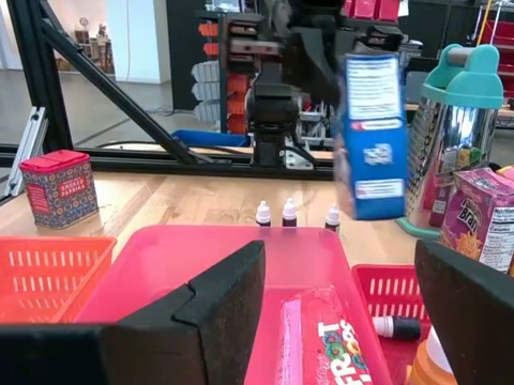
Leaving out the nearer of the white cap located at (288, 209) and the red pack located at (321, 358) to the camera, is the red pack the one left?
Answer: No
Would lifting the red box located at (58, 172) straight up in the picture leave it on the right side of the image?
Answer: No
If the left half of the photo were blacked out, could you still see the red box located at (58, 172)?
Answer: No
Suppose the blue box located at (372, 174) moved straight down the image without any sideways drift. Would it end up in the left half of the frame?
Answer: No
